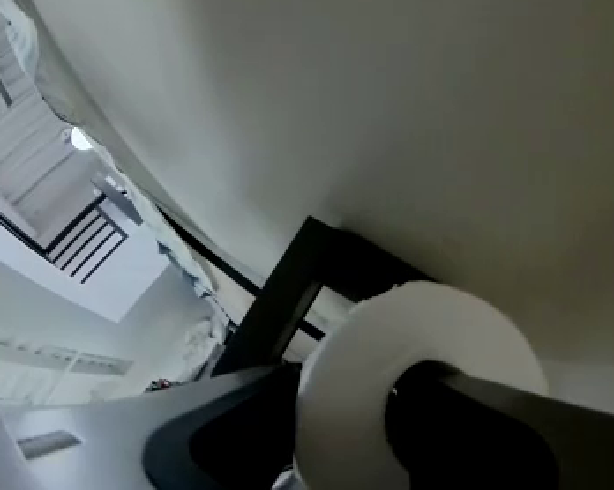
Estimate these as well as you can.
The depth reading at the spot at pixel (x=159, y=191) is 20 inches.
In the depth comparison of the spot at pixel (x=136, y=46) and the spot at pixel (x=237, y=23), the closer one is the spot at pixel (x=237, y=23).
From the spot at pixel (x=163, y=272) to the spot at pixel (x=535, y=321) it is 115 inches.
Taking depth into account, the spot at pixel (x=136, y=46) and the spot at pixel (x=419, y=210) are 6 inches apart.
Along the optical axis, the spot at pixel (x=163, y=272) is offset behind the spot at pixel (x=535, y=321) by 97 inches.
